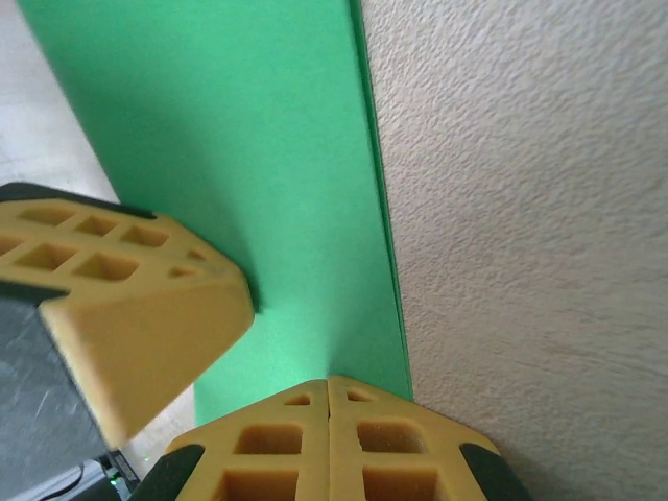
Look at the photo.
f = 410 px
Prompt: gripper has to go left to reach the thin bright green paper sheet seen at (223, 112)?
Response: yes

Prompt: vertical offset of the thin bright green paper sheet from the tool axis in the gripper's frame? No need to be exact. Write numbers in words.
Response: six centimetres up

